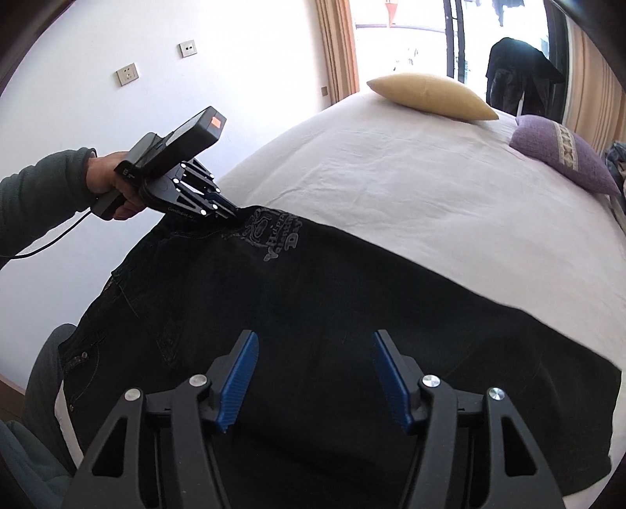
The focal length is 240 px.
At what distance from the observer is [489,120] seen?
0.53 m

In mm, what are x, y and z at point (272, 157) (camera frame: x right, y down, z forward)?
(-75, -205, 404)

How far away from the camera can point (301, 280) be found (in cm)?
23.3

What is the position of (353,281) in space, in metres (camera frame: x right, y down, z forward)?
(0.038, 0.012, 0.227)

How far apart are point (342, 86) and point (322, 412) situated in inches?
97.91

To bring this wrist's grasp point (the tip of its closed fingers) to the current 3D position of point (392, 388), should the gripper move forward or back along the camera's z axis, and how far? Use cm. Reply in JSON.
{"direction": "back", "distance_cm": 4.8}

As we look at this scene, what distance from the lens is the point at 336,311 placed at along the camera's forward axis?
21.0 centimetres

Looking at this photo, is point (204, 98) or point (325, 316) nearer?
point (325, 316)

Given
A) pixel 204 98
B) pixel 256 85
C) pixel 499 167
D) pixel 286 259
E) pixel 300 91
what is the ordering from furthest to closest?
pixel 300 91, pixel 256 85, pixel 204 98, pixel 499 167, pixel 286 259

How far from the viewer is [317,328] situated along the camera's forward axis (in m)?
0.20

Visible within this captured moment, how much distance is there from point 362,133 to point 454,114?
437 millimetres

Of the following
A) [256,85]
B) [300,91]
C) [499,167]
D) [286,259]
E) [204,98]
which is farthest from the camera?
[300,91]

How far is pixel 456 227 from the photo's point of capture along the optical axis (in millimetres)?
252

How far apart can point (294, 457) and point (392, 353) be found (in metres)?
0.12

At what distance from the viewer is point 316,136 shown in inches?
17.34

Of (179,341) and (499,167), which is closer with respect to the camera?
(179,341)

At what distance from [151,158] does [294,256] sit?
18.4 cm

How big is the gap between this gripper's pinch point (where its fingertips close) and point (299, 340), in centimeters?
7.0

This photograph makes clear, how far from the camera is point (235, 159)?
4.535 ft

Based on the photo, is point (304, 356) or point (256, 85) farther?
point (256, 85)

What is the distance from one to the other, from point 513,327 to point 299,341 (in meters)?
0.20

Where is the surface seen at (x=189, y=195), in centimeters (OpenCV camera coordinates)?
(-14.2, -8.4, 24.0)

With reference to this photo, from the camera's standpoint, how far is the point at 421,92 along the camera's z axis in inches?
21.87

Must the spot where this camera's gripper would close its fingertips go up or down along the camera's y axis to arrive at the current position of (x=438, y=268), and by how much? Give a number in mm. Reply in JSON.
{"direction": "up", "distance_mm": 37}

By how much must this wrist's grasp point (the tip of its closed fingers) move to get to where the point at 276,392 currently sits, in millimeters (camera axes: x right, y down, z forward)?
(-29, 56, 33)

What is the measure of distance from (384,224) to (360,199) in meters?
0.05

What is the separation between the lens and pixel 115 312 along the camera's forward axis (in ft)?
0.74
